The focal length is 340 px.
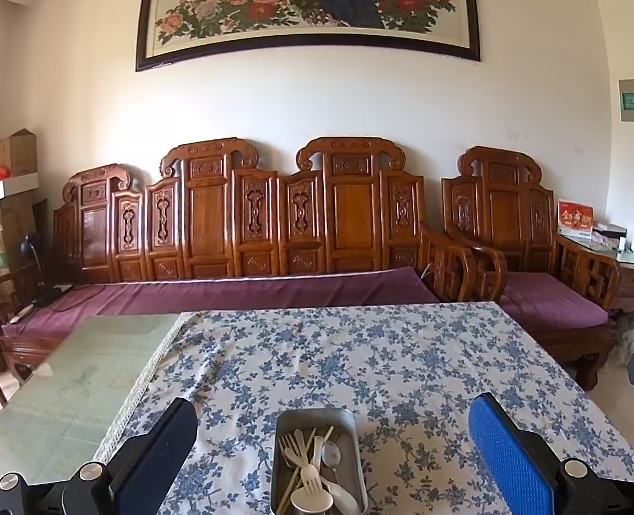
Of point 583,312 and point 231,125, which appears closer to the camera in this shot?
point 583,312

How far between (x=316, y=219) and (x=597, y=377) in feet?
5.487

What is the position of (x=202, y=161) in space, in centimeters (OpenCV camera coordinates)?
(-57.0, -49.3, 158.6)

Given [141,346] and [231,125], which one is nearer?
[141,346]

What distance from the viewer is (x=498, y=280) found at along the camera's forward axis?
105.4 cm

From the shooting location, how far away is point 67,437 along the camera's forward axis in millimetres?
457

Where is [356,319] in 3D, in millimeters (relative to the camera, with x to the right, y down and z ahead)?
(107, 168, 914)

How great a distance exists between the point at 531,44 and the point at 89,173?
103.25 inches

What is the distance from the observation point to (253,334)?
0.846m

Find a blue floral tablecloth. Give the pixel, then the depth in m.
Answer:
[390, 370], 0.679 m

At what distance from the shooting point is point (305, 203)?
1.605 meters

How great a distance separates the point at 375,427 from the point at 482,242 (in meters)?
1.360

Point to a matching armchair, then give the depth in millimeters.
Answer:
(515, 247), 1587 millimeters

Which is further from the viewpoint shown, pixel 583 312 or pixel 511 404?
pixel 583 312

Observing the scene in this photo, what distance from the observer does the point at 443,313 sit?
923 millimetres

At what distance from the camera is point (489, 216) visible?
5.206 ft

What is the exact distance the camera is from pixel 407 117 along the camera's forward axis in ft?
5.129

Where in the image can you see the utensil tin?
(319, 471)

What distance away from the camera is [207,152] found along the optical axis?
61.94 inches

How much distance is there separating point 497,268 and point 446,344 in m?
0.465

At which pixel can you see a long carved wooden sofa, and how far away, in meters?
(245,237), 1.611 meters
